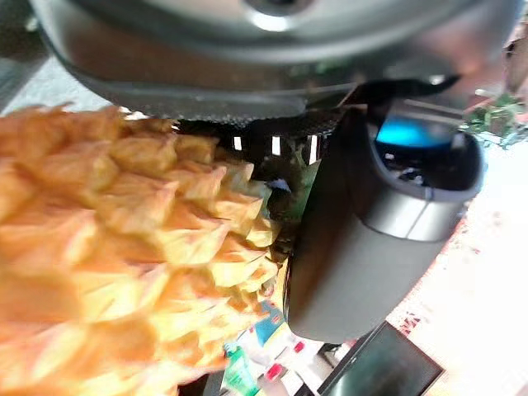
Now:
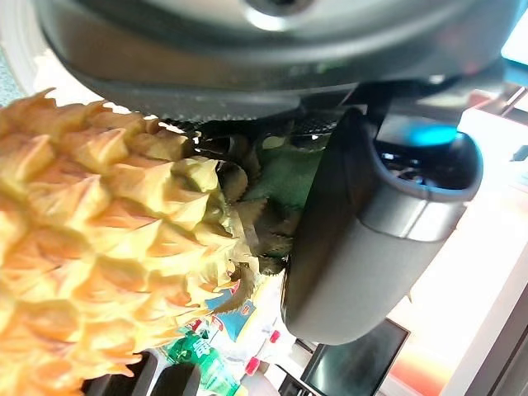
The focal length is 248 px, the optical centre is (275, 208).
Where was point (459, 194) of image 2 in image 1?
on the gripper
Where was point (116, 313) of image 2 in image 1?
[172, 334]
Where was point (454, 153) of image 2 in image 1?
on the gripper
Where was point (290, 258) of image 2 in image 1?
on the gripper
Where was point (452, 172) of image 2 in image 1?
on the gripper
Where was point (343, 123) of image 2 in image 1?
on the gripper
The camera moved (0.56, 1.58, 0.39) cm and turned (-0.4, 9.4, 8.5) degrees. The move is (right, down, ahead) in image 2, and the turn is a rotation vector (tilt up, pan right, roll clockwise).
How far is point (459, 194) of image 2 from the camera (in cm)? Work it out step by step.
Match in image 1: it moves with the camera, so can't triangulate
Depth: about 5.0 cm
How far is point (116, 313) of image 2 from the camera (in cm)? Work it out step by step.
Match in image 1: (172, 334)
Lens distortion: small
Corrected for the turn = (172, 334) rotated by (0.4, -9.4, -8.5) degrees = (143, 360)
Parallax in y = 360 - 313 = 47 px
Pixels from centre = 360 - 208 = 152 px
Depth = (focal length * move down - pixels from centre * move ahead) / parallax = (248 * 1.58 - 152 * 0.39) / 47 = (391.84 - 59.28) / 47 = 332.56 / 47 = 7.1 cm
